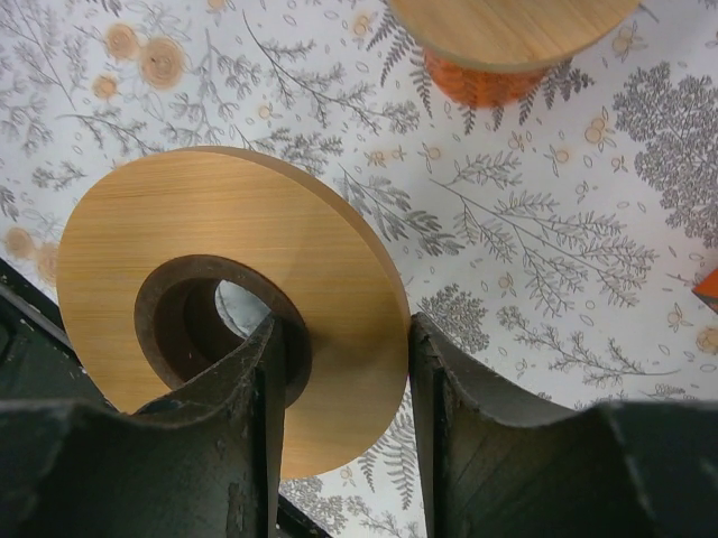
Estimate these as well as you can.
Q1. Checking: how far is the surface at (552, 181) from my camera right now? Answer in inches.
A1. 12 inches

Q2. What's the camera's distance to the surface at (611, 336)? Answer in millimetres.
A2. 314 millimetres

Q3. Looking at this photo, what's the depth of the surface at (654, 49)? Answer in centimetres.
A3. 29 centimetres

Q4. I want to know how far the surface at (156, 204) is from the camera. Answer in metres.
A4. 0.13 metres

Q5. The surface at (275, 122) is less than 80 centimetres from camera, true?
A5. yep

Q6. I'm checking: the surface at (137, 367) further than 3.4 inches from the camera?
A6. yep

